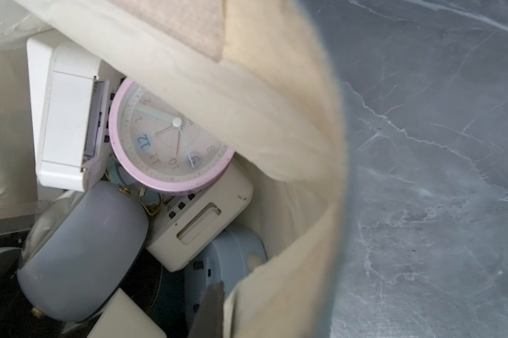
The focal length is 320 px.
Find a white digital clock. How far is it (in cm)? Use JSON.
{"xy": [67, 116], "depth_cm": 20.2}
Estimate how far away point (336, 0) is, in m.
0.317
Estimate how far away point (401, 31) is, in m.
0.298
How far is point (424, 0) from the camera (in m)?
0.296
